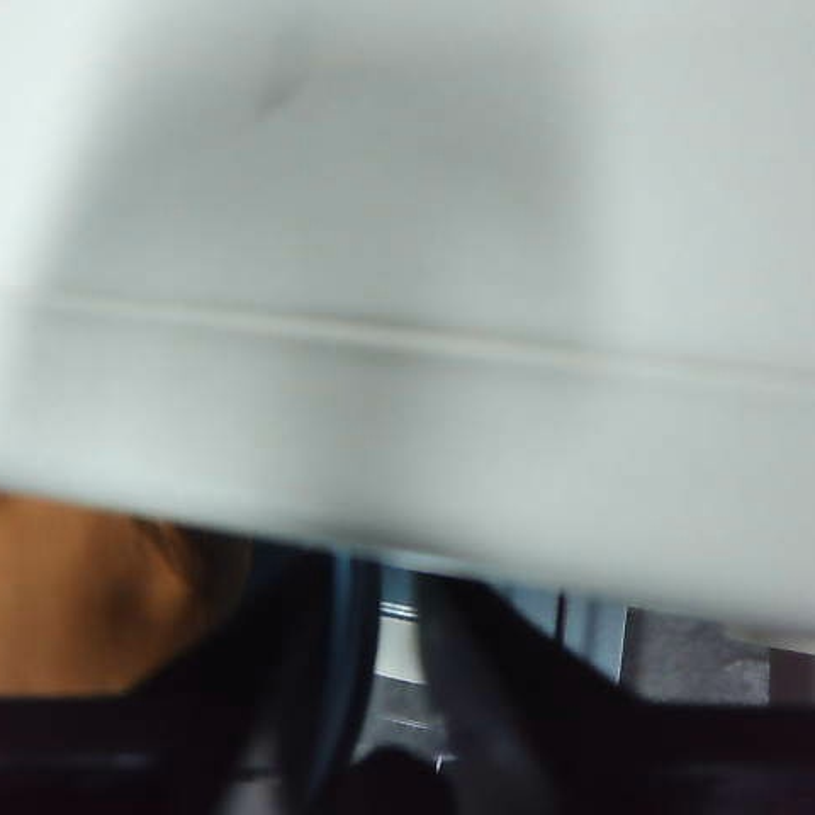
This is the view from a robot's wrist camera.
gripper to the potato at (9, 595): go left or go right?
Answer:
left
